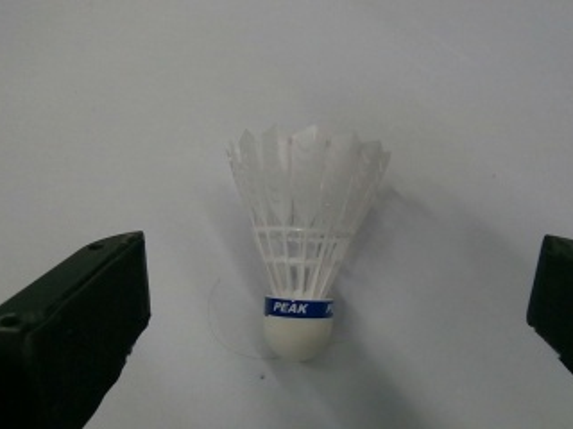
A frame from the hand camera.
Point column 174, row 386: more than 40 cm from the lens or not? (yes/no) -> no
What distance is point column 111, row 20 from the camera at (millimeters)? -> It's about 244 mm away.
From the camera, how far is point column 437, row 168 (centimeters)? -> That's 17.5 cm.
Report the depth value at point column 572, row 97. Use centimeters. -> I'd say 18.3 cm.
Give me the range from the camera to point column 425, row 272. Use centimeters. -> 15.7 cm, roughly.
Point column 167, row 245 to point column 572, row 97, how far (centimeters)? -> 20.5 cm or so.
